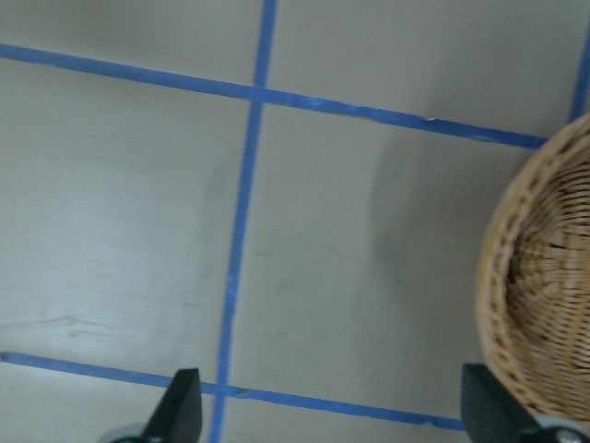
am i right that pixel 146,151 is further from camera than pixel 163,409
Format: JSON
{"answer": true}
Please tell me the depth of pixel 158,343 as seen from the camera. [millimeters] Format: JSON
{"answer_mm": 347}
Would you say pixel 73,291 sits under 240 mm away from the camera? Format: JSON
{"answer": false}
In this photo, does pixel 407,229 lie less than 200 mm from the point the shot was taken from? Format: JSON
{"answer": false}
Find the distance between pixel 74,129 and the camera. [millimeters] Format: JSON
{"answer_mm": 318}
